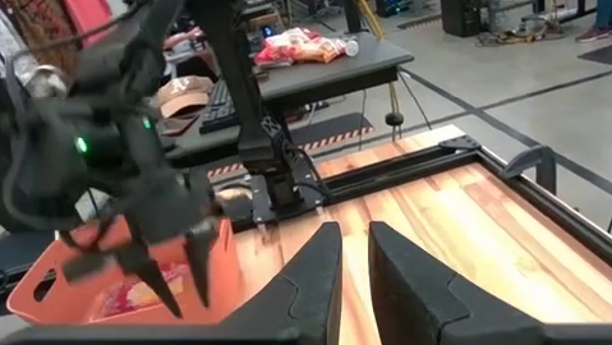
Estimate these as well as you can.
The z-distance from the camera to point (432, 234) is 62 cm.
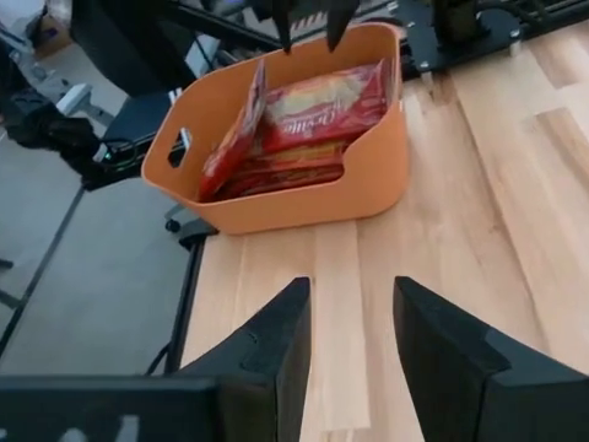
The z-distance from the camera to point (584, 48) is 42 cm.
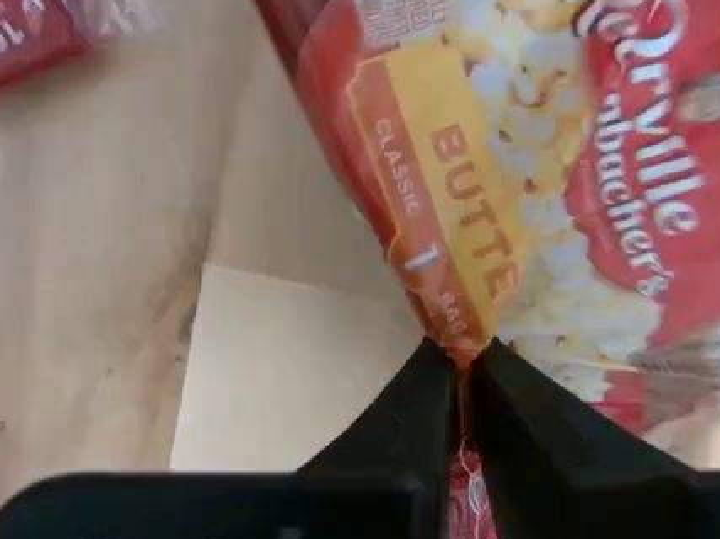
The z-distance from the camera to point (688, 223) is 12 cm.
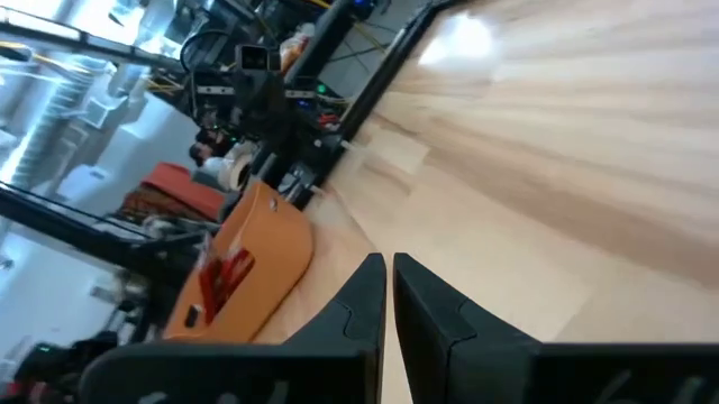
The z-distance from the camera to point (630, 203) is 22 cm.
